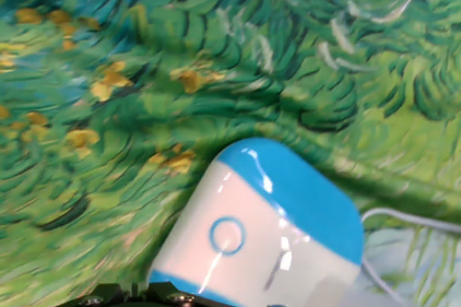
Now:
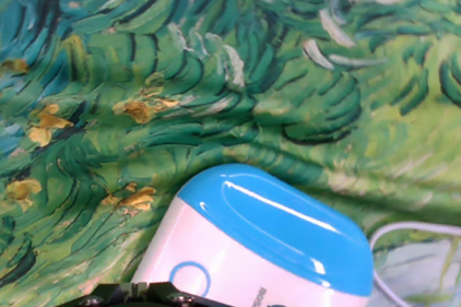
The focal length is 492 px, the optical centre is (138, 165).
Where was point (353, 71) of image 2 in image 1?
[352, 74]
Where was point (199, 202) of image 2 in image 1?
[237, 167]
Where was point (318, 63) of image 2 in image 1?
[327, 63]
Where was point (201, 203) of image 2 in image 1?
[239, 168]
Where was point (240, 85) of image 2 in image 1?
[270, 71]
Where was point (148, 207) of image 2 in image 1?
[186, 170]
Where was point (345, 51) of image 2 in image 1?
[348, 57]
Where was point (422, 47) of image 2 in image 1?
[401, 63]
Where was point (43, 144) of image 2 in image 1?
[102, 99]
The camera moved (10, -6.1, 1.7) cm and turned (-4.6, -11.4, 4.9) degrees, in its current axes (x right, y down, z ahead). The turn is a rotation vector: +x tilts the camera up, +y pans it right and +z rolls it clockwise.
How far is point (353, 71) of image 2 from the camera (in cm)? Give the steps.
Same point in image 1: (352, 74)
Lens distortion: small
Corrected for the turn = (352, 74) rotated by (4.6, 11.4, -4.9) degrees = (476, -6)
Disparity in x = 476 − 353 = 123 px
Pixels from centre = 476 − 138 = 338 px
Depth = (focal length × move right − pixels from centre × move ahead) / disparity = (492 × 10 − 338 × 1.7) / 123 = (4920 − 574.6) / 123 = 4345.4 / 123 = 35.3 cm
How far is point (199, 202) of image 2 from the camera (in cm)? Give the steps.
Same point in image 1: (237, 167)
Lens distortion: small
Corrected for the turn = (237, 167) rotated by (4.6, 11.4, -4.9) degrees = (343, 113)
Disparity in x = 343 − 199 = 144 px
Pixels from centre = 343 − 138 = 205 px
Depth = (focal length × move right − pixels from centre × move ahead) / disparity = (492 × 10 − 205 × 1.7) / 144 = (4920 − 348.5) / 144 = 4571.5 / 144 = 31.7 cm
